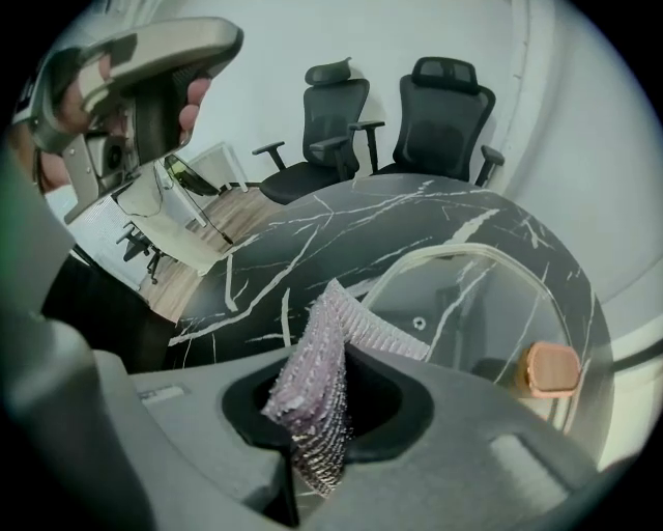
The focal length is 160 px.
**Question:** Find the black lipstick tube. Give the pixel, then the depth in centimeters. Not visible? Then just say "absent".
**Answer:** absent

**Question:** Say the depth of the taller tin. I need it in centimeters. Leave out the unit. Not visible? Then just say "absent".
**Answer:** absent

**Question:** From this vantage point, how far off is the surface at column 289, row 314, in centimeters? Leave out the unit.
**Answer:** 15.5

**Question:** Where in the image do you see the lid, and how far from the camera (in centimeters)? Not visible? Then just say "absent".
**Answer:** column 467, row 295, 13.9 cm

